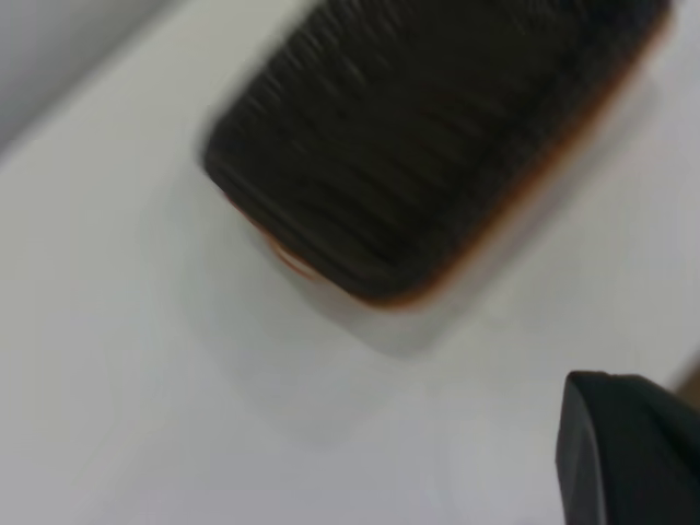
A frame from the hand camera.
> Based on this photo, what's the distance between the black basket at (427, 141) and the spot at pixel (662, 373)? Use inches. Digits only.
9.0
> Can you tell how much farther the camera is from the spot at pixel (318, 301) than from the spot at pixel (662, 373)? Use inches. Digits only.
2.9
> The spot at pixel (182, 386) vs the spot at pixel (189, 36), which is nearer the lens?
spot at pixel (182, 386)
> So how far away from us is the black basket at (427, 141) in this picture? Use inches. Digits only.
19.5
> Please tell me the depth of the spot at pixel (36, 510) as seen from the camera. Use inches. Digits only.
20.1
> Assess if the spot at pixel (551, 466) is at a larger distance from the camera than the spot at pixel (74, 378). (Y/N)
N
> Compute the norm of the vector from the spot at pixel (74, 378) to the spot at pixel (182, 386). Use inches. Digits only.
3.7
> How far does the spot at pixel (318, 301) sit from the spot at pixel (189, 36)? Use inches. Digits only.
12.5
